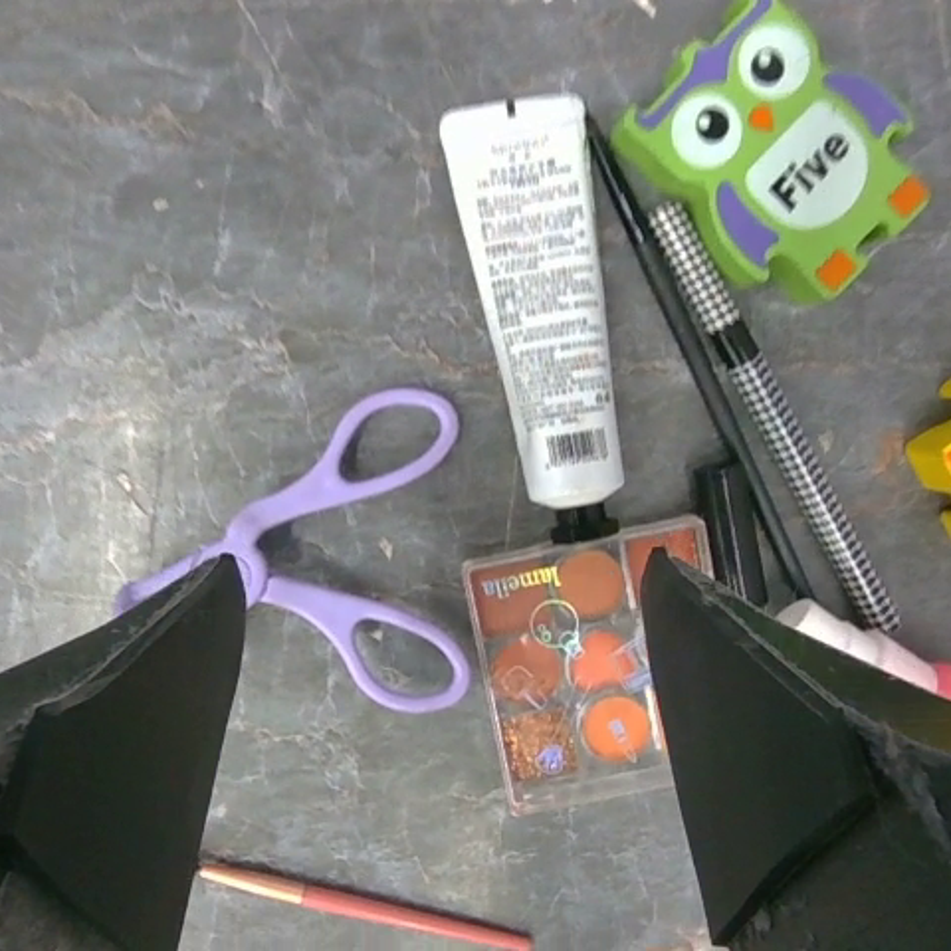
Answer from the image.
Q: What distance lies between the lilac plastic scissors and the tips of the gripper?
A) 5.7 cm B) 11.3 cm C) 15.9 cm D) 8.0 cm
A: D
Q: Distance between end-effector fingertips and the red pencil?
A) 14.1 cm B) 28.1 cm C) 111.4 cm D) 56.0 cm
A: A
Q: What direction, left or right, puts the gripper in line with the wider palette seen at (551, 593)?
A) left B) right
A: B
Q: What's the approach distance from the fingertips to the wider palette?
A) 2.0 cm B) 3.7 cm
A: B
